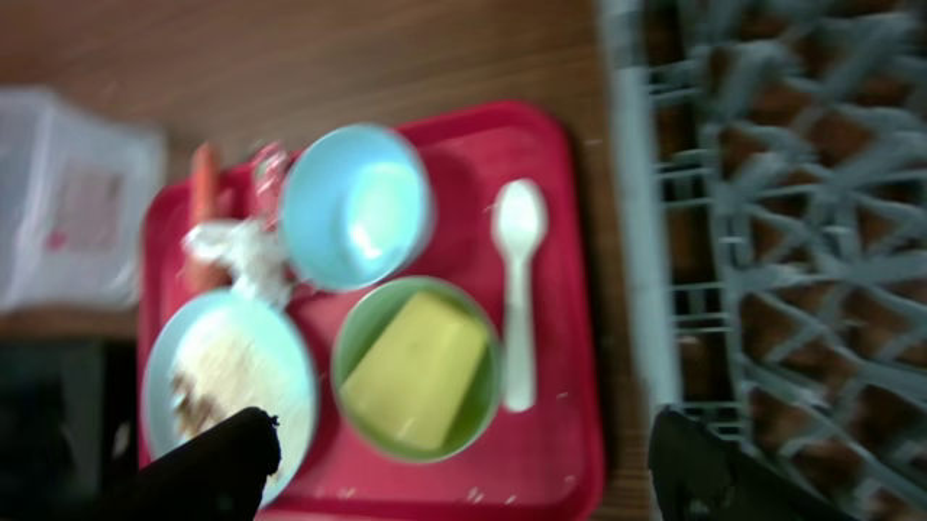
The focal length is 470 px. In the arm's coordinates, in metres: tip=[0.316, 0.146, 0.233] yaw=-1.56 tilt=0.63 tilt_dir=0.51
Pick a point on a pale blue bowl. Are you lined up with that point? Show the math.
Pale blue bowl: pixel (355, 204)
Spot straight below the gripper: (576, 349)
Gap right in the picture ≈ -0.174 m
Gap up in the picture ≈ 0.113 m
Picture right, in the arm's axes = (cos(yaw), sin(yaw)) = (cos(-1.56), sin(-1.56)) = (0.011, -1.000)
Picture up, in the arm's axes = (-sin(yaw), cos(yaw)) = (1.000, 0.011)
Move = gap right × picture right + gap up × picture up = -0.174 × (0.011, -1.000) + 0.113 × (1.000, 0.011) = (0.111, 0.175) m
Target = tip + move = (0.316, 0.146) + (0.111, 0.175) = (0.427, 0.321) m
Length of the move = √(0.111² + 0.175²) = 0.207 m
Lined up (within 0.02 m)? 0.207 ≥ 0.02, so no
